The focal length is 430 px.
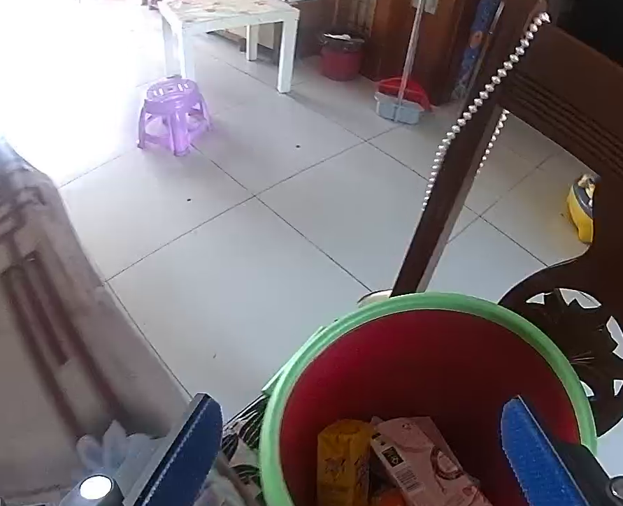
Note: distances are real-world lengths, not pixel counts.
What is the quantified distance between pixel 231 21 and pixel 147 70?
2.692ft

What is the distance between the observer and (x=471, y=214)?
1530mm

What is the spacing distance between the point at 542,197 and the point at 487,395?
158.0cm

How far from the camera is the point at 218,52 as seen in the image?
2375 mm

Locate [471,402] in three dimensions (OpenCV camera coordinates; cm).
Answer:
(15.6, 14.7, 38.4)

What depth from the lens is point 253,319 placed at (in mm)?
1164

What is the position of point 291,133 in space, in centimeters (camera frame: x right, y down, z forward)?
(-9.0, -51.1, 179.0)

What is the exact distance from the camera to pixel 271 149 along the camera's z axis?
5.569ft

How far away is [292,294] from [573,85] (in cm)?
102.9

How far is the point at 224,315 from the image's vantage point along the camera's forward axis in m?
1.166

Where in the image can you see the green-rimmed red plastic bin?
(293, 491)

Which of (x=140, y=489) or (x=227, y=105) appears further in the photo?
(x=227, y=105)

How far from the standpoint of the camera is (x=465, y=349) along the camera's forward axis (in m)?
0.352

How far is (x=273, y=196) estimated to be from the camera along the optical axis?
1.507 metres

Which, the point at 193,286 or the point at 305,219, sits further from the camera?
the point at 305,219

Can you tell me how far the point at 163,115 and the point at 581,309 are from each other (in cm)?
162.4

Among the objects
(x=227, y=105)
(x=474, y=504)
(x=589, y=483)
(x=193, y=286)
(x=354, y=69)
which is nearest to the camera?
(x=589, y=483)

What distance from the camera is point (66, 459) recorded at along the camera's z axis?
215mm

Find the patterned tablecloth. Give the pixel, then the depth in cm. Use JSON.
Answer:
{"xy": [13, 323], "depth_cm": 27.5}
